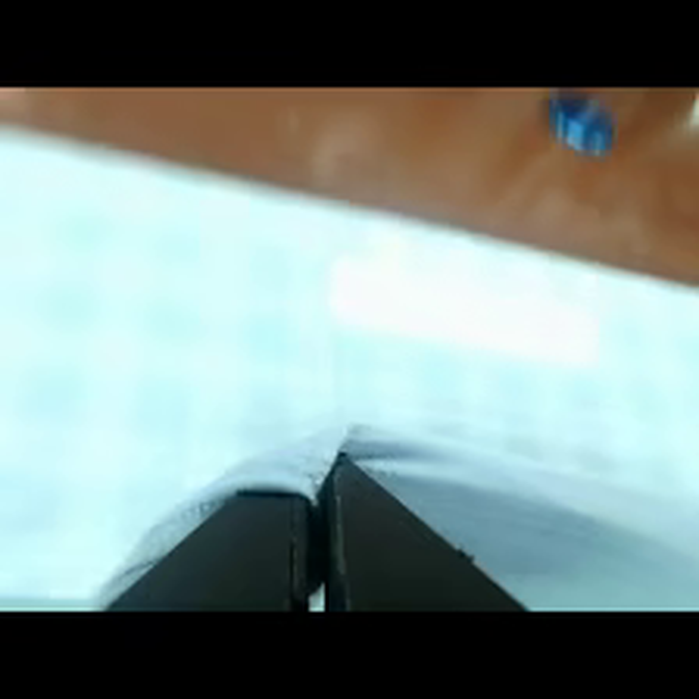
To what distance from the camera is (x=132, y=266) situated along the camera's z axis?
0.57m

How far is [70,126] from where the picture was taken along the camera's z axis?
0.60 m

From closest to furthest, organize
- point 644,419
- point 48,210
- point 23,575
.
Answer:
1. point 23,575
2. point 48,210
3. point 644,419

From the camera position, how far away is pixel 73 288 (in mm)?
544

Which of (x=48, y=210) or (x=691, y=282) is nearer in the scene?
(x=48, y=210)

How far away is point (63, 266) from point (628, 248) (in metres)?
0.56

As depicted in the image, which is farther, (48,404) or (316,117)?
(316,117)

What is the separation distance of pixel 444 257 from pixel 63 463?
1.279 ft

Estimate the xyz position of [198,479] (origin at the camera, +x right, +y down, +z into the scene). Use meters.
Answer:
(-0.088, 0.081, 0.515)

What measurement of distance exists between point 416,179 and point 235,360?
0.887ft

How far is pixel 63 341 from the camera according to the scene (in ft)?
1.72

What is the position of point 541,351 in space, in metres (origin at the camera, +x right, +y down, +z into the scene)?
(0.199, -0.010, 0.693)

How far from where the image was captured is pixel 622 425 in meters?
0.69

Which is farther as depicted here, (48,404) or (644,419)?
(644,419)

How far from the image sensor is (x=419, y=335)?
0.65m

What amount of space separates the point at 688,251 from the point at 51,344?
0.65 metres

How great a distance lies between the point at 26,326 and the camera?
51.8 cm

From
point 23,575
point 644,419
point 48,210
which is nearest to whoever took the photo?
point 23,575

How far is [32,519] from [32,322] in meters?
0.14

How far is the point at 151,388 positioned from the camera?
53.2 centimetres

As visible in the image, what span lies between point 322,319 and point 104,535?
245 mm

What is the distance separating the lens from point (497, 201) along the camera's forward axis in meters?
0.74

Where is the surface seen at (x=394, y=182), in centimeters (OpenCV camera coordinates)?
(6.5, -16.8, 70.3)
